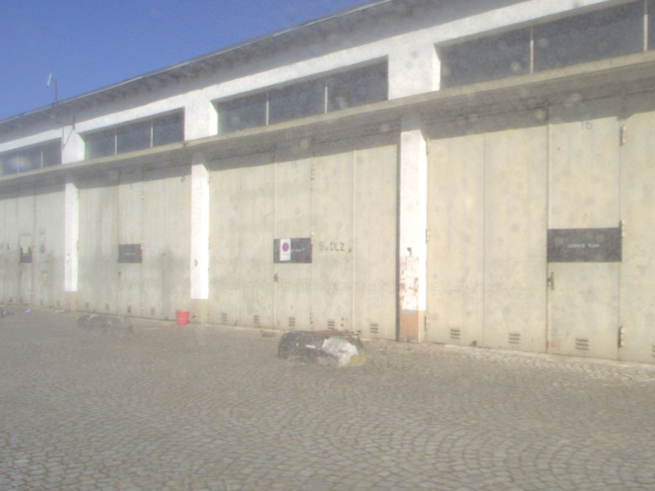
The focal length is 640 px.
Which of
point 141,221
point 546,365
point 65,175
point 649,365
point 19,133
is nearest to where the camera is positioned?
point 649,365

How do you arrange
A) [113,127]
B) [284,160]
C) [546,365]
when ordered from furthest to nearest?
[113,127] → [284,160] → [546,365]

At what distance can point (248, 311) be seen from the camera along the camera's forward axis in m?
13.8

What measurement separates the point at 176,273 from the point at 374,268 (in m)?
6.12

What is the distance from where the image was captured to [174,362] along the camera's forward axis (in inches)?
366

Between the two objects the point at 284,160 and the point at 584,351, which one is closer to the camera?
the point at 584,351

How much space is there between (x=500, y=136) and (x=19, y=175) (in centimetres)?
1625

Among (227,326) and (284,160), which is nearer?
(284,160)

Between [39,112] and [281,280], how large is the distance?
10816mm

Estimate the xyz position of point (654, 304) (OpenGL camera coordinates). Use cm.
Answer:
(431, -76, -795)

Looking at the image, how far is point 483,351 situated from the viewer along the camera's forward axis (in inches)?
381

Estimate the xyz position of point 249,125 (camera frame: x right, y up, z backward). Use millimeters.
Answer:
(-1827, 2762, -15793)

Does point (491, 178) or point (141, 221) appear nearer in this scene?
point (491, 178)

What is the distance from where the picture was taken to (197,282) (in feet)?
48.4

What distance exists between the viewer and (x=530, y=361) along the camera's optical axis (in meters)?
8.84

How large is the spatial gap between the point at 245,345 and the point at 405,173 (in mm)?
3883

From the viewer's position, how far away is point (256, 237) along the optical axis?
13632mm

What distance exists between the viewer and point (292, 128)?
1250cm

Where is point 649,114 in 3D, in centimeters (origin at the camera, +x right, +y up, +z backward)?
(430, 169, -807)

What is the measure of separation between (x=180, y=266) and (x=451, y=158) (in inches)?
306

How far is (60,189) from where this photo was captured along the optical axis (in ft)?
65.2

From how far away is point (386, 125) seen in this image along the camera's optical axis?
1132 cm

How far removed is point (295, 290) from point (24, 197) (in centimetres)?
1267
